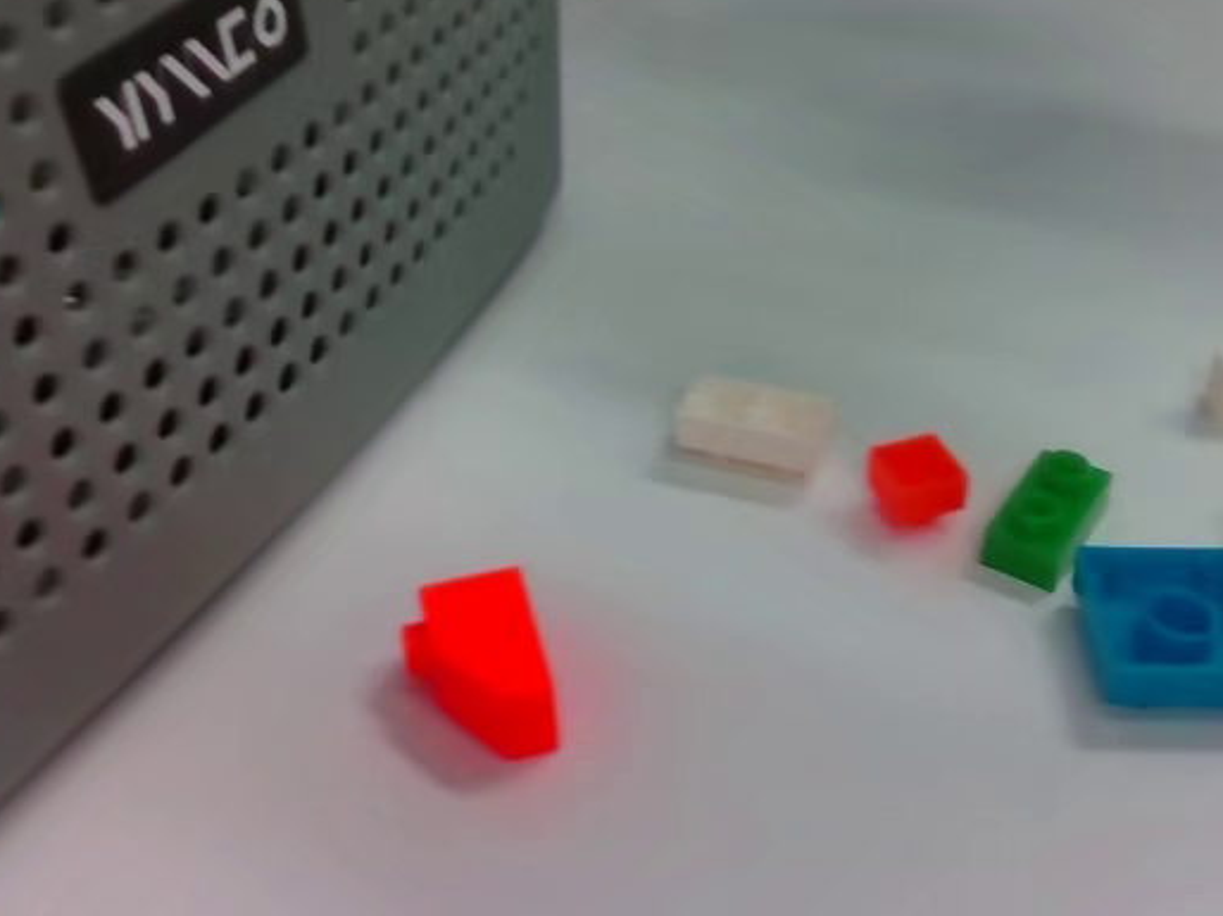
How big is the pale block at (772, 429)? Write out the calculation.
Actual size: about 3.3 cm
Edge pixels: (679, 409), (828, 441)
Size in the image = sqrt((828 - 679)^2 + (441 - 409)^2) = 152 px
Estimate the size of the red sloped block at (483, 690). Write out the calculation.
Actual size: about 3.2 cm
Edge pixels: (455, 581), (501, 756)
Size in the image = sqrt((501 - 455)^2 + (756 - 581)^2) = 181 px
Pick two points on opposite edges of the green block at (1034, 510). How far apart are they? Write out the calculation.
Actual size: about 1.6 cm
Edge pixels: (1009, 495), (1081, 538)
Size in the image = sqrt((1081 - 1009)^2 + (538 - 495)^2) = 84 px
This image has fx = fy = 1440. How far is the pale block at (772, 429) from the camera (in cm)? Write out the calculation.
Distance = focal length * actual size / size in the image = 1440 * 3.3 / 152 = 31.3 cm
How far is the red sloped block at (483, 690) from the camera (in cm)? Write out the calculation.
Distance = focal length * actual size / size in the image = 1440 * 3.2 / 181 = 25.5 cm
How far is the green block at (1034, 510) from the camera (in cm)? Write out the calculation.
Distance = focal length * actual size / size in the image = 1440 * 1.6 / 84 = 27.4 cm
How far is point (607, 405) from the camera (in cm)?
33.2
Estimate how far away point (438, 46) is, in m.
0.307
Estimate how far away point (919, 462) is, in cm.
29.7
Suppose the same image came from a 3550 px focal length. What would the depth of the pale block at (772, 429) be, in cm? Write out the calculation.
Distance = focal length * actual size / size in the image = 3550 * 3.3 / 152 = 77.1 cm
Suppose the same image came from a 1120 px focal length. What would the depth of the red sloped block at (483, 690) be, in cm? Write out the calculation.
Distance = focal length * actual size / size in the image = 1120 * 3.2 / 181 = 19.8 cm
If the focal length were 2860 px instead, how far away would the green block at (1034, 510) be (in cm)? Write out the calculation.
Distance = focal length * actual size / size in the image = 2860 * 1.6 / 84 = 54.5 cm
